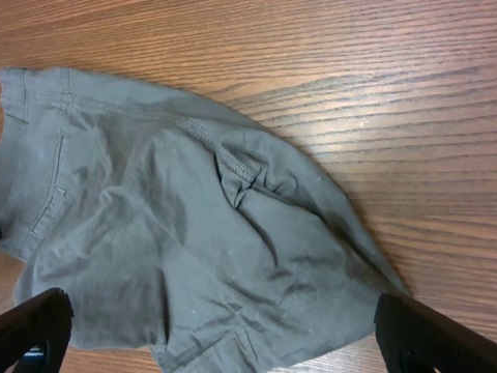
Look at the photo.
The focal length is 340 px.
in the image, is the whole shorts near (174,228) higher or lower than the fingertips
The whole shorts near (174,228) is higher in the image.
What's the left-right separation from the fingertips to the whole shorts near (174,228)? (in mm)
My estimate is 51 mm to the left.
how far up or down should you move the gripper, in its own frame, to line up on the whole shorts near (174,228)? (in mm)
Move 115 mm down.
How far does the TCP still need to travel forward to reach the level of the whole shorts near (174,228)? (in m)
0.226 m ahead.
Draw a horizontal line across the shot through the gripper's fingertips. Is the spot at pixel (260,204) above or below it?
In the shot, the spot at pixel (260,204) is above the gripper's fingertips.
